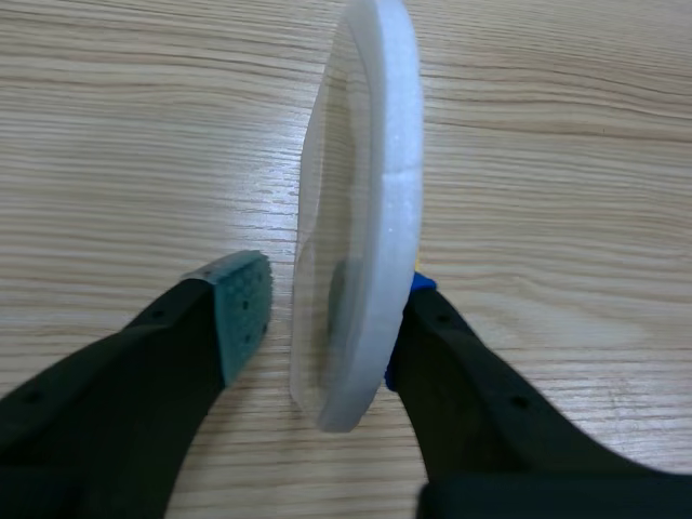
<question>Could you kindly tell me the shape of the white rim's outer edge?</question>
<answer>It is gently curved, like an arc.</answer>
<question>Give me the range from the camera to the spot at [188, 91]. In metres, please. Leave out the unit.</question>
<answer>0.163</answer>
<question>The disc at [378, 162] — depth (metres)? Leave out the unit.</question>
<answer>0.072</answer>
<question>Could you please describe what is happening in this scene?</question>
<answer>A gripper with two dark fingers is positioned over a light surface with a wood-grain pattern. Between its fingers is a thin, pale object with a thick white rim and a see-through part. One fingertip has a teal pad, and a bit of blue shows by the other.</answer>
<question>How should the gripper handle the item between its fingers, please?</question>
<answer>Close the fingers gently on it, since it is thin and could bend or slip.</answer>
